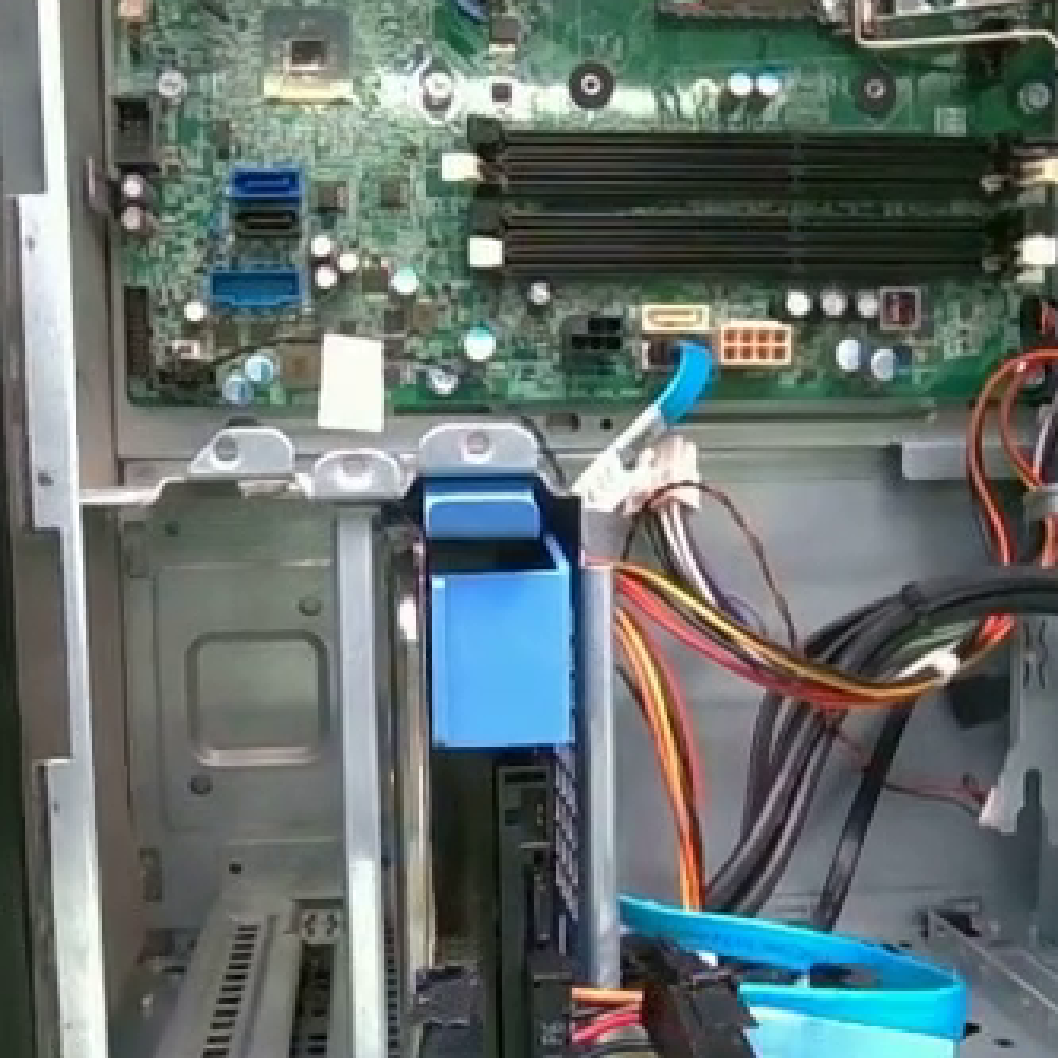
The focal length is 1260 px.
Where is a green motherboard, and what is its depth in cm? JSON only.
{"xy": [465, 68], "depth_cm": 32.0}
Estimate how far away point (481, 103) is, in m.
0.321
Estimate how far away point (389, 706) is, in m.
0.198
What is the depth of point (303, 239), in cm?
31.9
